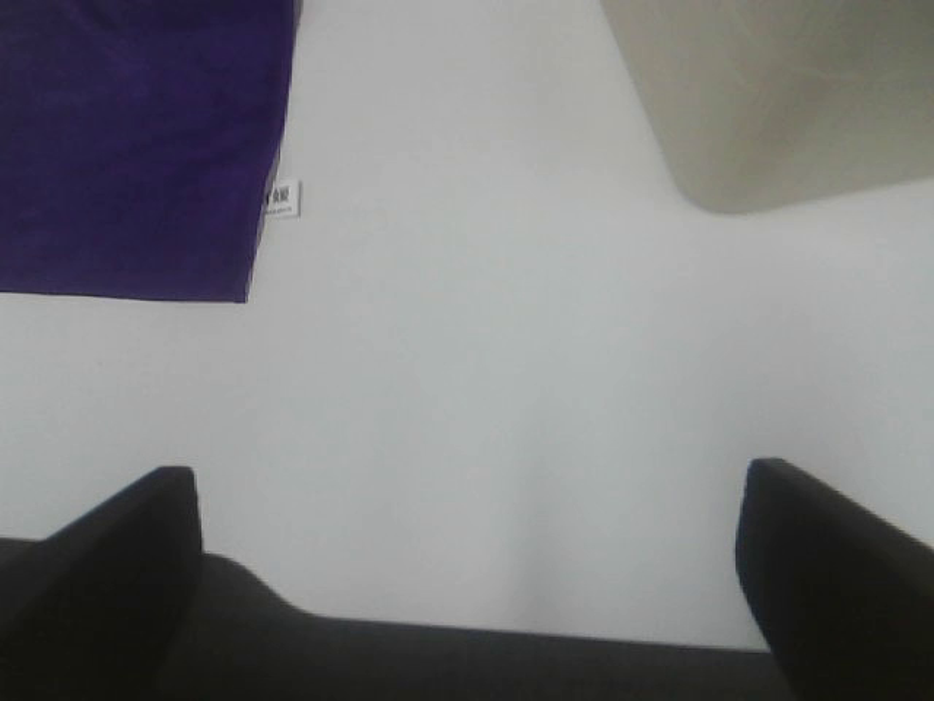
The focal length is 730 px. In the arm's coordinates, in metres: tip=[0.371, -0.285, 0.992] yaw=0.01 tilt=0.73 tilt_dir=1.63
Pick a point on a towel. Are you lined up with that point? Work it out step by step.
Towel: pixel (140, 140)
Where the gripper would land if it went straight down: (476, 570)
Gap right in the image: about -0.186 m
Gap up in the image: about 0.230 m
Image right, in the arm's axes = (cos(yaw), sin(yaw)) = (cos(0.01), sin(0.01)) = (1.000, 0.010)
Image up, in the arm's axes = (-sin(yaw), cos(yaw)) = (-0.010, 1.000)
Move = gap right * image right + gap up * image up = -0.186 * (1.000, 0.010) + 0.230 * (-0.010, 1.000) = (-0.188, 0.228) m
New position = tip + move = (0.371, -0.285) + (-0.188, 0.228) = (0.183, -0.057) m
Length of the move = sqrt((-0.188)^2 + 0.228^2) = 0.296 m
Lined up (within 0.02 m)? 0.296 >= 0.02, so no
